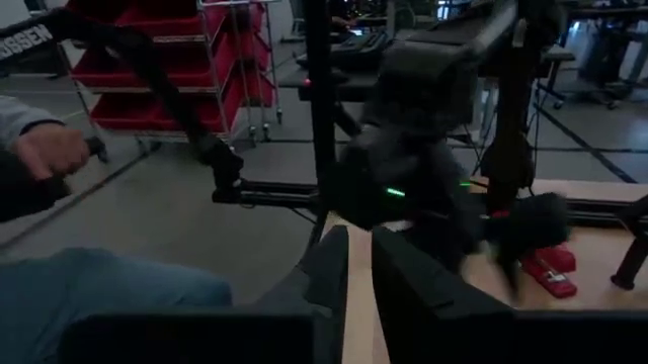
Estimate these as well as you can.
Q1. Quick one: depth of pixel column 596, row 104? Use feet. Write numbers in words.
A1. eleven feet

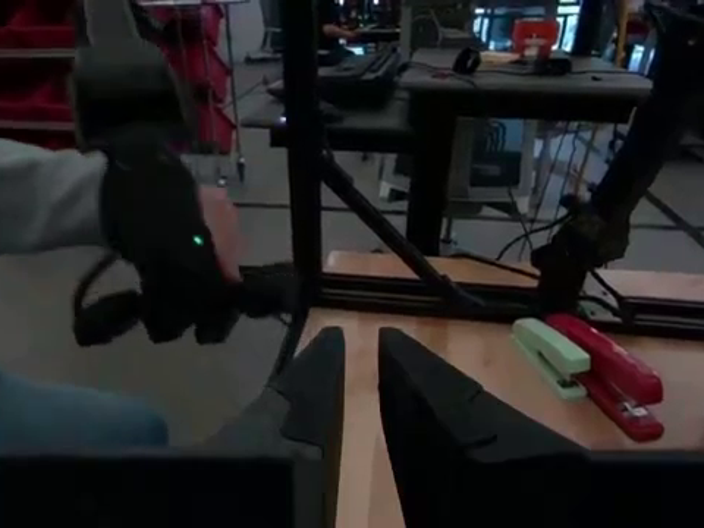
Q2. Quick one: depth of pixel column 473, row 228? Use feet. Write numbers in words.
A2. eight feet

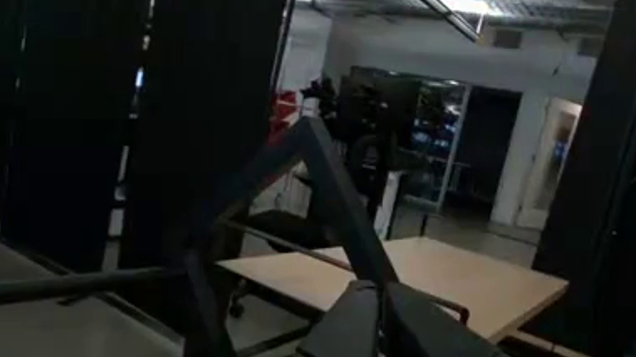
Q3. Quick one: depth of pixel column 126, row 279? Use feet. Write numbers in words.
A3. one foot

